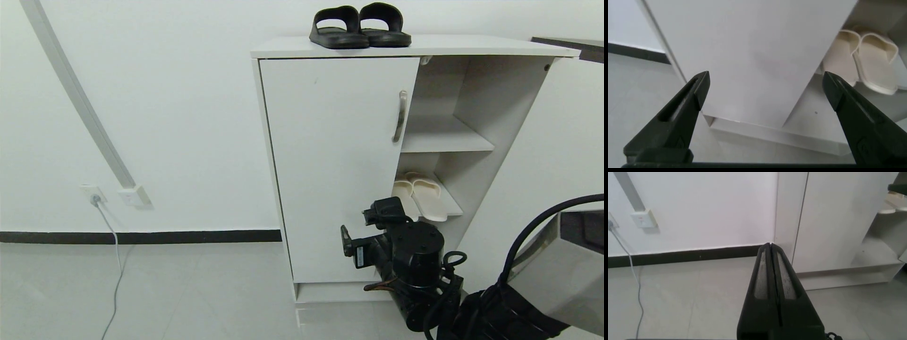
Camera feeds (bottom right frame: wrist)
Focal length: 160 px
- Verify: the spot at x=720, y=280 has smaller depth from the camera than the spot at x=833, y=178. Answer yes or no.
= no
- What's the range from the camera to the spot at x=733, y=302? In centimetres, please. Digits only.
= 64.3
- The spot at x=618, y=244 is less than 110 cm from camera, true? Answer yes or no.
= yes
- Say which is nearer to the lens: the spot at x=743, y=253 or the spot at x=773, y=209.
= spot at x=773, y=209
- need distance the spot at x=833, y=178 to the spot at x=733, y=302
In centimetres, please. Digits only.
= 52.4
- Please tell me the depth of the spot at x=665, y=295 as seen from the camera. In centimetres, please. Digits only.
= 65.6
